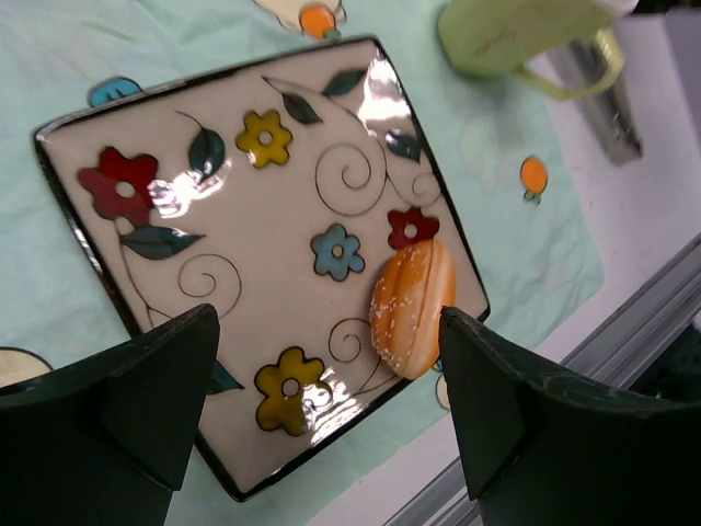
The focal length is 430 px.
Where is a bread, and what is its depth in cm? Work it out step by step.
Location: (414, 285)
Edges: (392, 369), (430, 240)
Span in pixels = √((430 − 392)² + (369 − 240)²) = 134 px
Real span ≈ 7.7 cm
Distance = focal length × real span ÷ span in pixels = 430 × 7.7 ÷ 134 = 24.7 cm
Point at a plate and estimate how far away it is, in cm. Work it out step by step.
Location: (256, 191)
Edges: (197, 77), (366, 415)
Span in pixels = √((366 − 197)² + (415 − 77)²) = 378 px
Real span ≈ 21.4 cm
Distance = focal length × real span ÷ span in pixels = 430 × 21.4 ÷ 378 = 24.3 cm
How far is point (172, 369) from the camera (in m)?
0.11
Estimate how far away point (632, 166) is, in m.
0.44
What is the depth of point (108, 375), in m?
0.08
